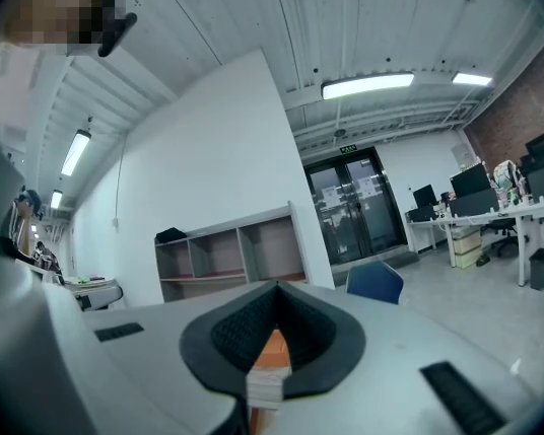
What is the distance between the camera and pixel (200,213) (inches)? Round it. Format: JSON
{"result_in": 35}

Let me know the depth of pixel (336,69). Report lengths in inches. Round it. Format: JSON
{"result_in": 50}

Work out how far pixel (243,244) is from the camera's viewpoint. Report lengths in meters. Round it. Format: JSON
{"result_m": 0.69}

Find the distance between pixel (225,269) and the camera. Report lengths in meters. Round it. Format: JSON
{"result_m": 0.84}

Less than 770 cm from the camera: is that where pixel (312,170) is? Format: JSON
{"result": true}

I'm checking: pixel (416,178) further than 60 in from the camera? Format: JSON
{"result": true}

